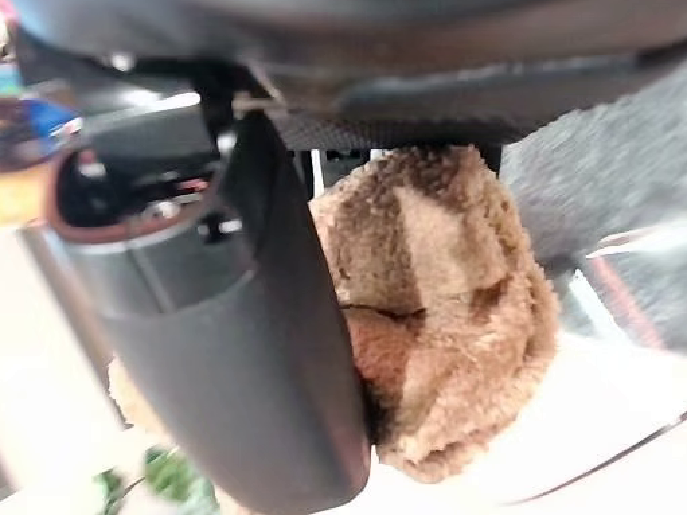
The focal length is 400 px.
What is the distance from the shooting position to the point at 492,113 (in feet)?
0.198

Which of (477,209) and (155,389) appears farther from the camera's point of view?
(477,209)

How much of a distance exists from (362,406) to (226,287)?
0.148 feet

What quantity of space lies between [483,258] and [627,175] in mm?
454

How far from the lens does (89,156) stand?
0.199ft

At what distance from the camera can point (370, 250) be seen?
3.63 inches

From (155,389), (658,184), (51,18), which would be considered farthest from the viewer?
(658,184)

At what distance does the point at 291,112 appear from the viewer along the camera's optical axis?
72 mm

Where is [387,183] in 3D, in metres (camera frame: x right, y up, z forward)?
(0.010, 0.017, 0.092)

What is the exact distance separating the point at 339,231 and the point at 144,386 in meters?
0.049

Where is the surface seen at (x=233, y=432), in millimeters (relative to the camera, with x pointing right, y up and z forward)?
(-19, -30, 70)

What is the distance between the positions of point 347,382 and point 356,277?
25mm

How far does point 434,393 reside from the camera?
0.088 m

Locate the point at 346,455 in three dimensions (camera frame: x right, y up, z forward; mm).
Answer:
(1, -40, 82)

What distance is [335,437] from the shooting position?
0.257 feet

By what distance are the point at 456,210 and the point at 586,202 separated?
46.2cm

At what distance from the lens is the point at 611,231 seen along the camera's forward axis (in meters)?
0.454

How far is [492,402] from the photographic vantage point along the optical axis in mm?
92

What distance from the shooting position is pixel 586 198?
463 millimetres

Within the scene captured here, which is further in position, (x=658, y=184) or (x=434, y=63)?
(x=658, y=184)

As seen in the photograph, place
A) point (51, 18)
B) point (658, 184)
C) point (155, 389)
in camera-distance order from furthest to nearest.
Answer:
point (658, 184) → point (155, 389) → point (51, 18)

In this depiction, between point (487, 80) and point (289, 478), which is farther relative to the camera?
point (289, 478)

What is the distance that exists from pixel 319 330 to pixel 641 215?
499 mm
